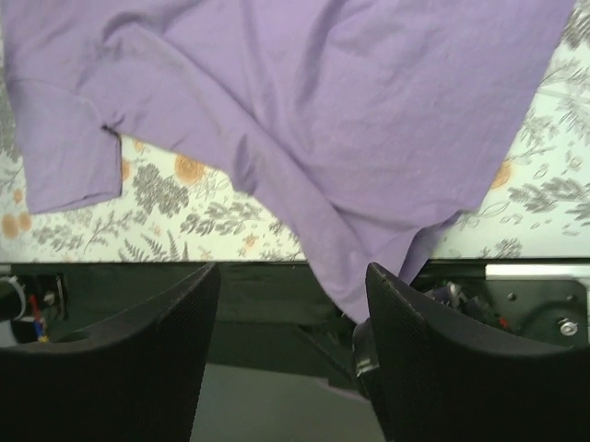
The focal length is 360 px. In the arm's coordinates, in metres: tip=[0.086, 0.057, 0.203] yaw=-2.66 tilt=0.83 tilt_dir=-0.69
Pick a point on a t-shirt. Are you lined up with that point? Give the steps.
T-shirt: pixel (365, 115)
Spot straight below the gripper: (379, 222)
Gap right in the picture ≈ -0.015 m
Gap up in the picture ≈ 0.095 m
Picture right, in the arm's axes = (cos(yaw), sin(yaw)) = (cos(-2.66), sin(-2.66)) = (-0.886, -0.463)
Picture up, in the arm's axes = (-sin(yaw), cos(yaw)) = (0.463, -0.886)
Move = gap right * picture right + gap up * picture up = -0.015 * (-0.886, -0.463) + 0.095 * (0.463, -0.886) = (0.057, -0.077) m
New position = tip + move = (0.086, 0.057) + (0.057, -0.077) = (0.143, -0.020) m
Length of the move = sqrt(0.057^2 + (-0.077)^2) = 0.096 m
Lined up (within 0.02 m)? 0.096 >= 0.02, so no
